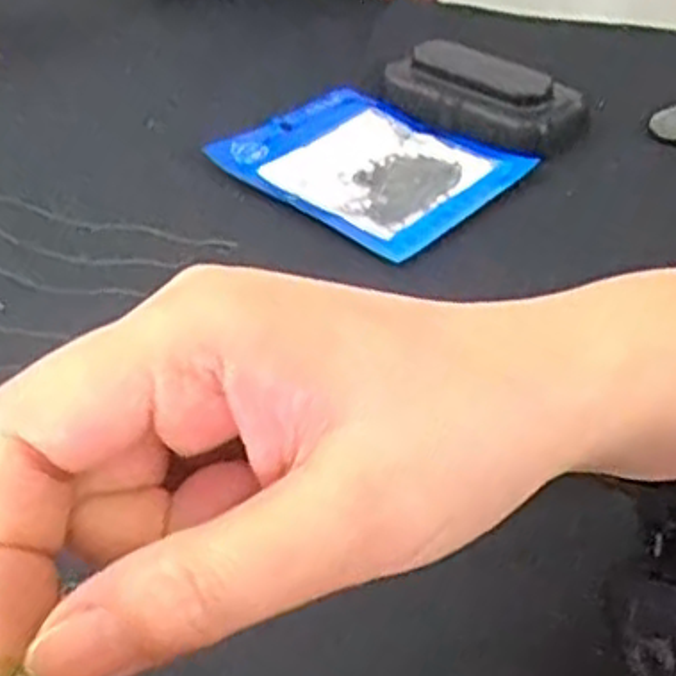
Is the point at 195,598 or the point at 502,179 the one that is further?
the point at 502,179

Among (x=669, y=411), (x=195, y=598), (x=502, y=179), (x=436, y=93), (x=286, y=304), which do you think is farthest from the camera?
(x=436, y=93)

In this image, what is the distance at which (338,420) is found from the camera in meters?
0.181

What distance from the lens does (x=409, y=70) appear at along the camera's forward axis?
1.750 feet

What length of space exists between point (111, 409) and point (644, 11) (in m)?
1.874

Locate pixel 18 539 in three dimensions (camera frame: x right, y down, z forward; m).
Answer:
(-0.054, 0.034, 0.171)

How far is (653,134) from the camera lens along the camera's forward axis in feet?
1.620

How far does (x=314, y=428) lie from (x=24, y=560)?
0.055m

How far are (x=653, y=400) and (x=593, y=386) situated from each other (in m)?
0.018

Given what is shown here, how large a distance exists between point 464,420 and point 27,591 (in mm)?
83

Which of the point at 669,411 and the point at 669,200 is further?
the point at 669,200

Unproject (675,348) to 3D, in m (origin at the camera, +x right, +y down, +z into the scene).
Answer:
(0.073, 0.002, 0.215)

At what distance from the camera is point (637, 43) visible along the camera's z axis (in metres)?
0.605

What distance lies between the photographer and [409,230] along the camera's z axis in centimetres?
44.8

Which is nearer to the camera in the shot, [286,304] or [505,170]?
[286,304]

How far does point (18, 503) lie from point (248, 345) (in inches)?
1.88

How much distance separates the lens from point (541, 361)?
0.198 metres

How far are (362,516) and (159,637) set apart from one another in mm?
40

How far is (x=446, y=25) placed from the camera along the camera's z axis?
63.8 centimetres

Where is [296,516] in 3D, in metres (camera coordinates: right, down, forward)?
(-0.007, 0.031, 0.172)

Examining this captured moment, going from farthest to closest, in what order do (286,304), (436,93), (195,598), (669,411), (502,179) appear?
(436,93), (502,179), (669,411), (286,304), (195,598)

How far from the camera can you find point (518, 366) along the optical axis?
0.644 ft

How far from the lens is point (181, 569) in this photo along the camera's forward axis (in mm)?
166
